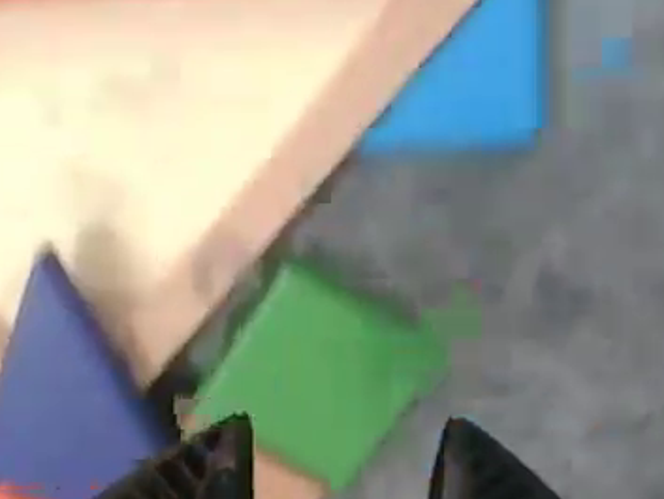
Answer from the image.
point (518,191) camera depth: 6.4 in.
point (332,449) vs point (480,492) nearer: Point (480,492).
spatial distance point (585,172) to point (332,449): 2.8 in.
depth at point (659,16): 6.1 in.
